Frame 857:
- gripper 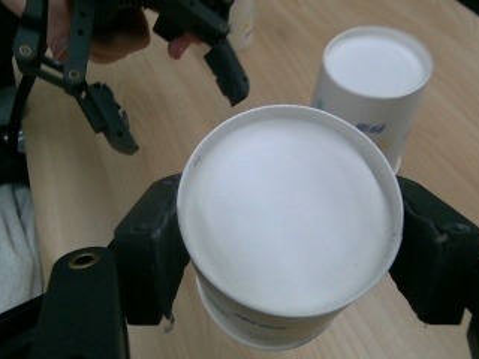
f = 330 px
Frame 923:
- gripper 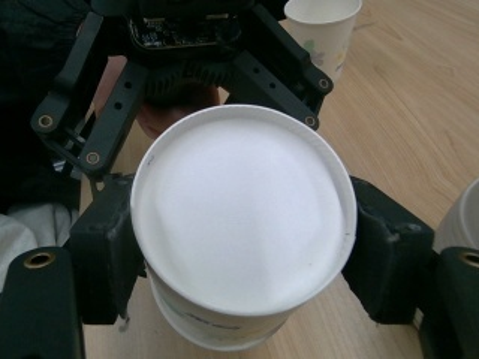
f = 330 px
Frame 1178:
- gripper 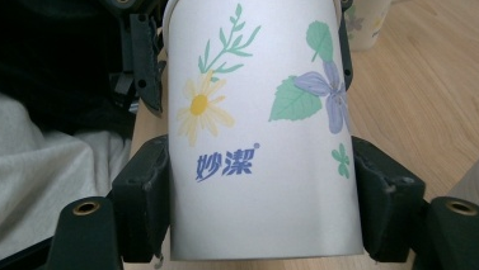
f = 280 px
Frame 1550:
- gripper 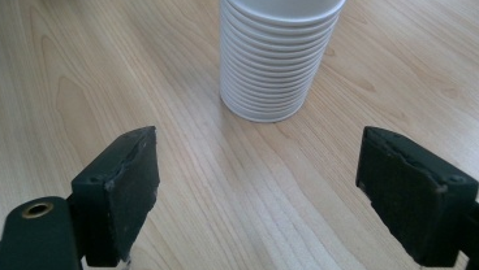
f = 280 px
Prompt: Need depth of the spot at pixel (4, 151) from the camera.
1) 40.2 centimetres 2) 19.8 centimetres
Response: 2)

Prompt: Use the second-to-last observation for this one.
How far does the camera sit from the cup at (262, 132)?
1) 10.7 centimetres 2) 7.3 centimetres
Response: 2)

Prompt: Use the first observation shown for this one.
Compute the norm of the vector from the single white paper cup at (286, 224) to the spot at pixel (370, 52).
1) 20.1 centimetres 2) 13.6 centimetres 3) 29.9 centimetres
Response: 2)

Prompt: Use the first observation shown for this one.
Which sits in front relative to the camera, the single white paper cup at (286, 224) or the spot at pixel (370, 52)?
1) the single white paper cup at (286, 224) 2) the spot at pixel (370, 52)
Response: 1)

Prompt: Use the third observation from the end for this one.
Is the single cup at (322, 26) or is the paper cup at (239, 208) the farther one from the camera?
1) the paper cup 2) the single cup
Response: 2)

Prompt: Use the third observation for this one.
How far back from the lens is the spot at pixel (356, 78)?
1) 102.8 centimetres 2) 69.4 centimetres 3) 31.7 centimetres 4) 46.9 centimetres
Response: 3)

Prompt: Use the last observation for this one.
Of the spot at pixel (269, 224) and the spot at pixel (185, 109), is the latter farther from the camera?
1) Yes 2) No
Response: 1)

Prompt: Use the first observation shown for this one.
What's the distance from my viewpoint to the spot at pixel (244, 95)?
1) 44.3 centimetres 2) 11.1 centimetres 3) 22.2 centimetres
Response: 3)

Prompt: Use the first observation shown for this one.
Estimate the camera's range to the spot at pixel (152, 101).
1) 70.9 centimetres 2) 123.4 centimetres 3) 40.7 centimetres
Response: 3)

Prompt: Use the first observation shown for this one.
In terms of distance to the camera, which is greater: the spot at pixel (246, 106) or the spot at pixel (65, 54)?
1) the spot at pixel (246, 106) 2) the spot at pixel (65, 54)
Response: 1)

